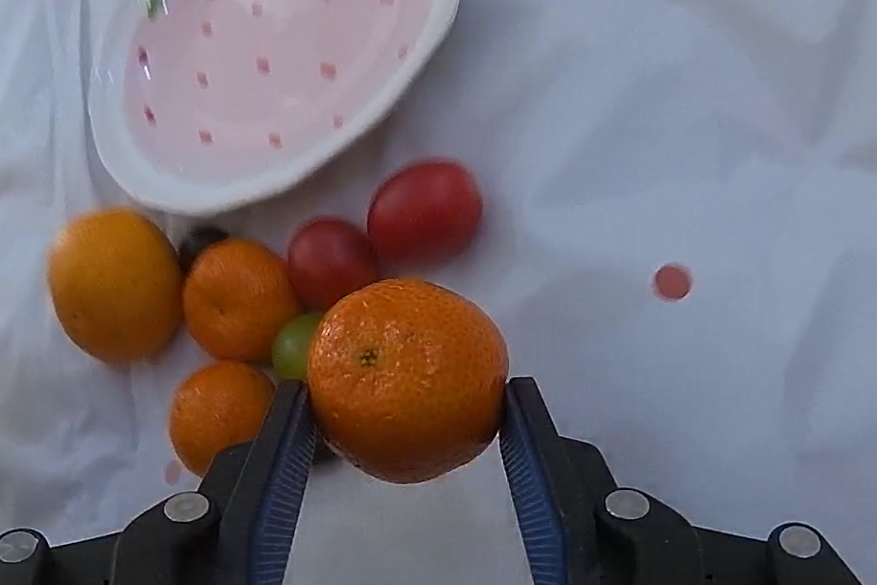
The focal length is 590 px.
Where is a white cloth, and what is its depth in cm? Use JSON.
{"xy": [826, 16], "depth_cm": 15.0}
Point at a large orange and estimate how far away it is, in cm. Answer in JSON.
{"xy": [406, 362], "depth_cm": 10.5}
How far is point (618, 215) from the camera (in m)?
0.17
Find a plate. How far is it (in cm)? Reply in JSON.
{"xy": [288, 12], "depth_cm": 25.5}
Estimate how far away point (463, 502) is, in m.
0.16
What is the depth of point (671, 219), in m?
0.16
